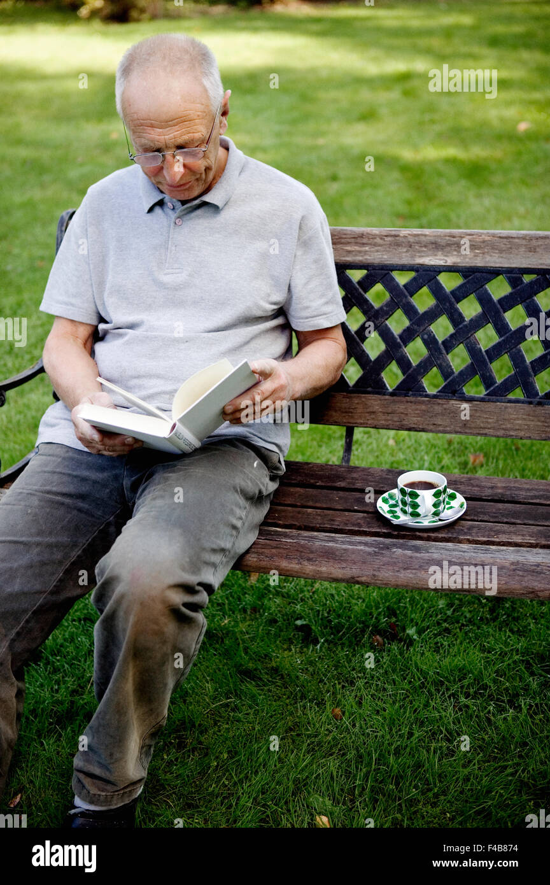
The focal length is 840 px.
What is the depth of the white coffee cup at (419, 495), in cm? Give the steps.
Edges: (422, 470), (422, 521)
True size ~ 15.0 cm
Apparent size = 521 - 470 = 51 px
Distance from the camera = focal length * true size / apparent size = 840 * 15.0 / 51 = 247.1 cm
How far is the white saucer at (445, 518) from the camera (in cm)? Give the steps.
Edges: (376, 508), (466, 508)
True size ~ 27.4 cm
Apparent size = 466 - 376 = 90 px
Distance from the camera = focal length * true size / apparent size = 840 * 27.4 / 90 = 255.7 cm
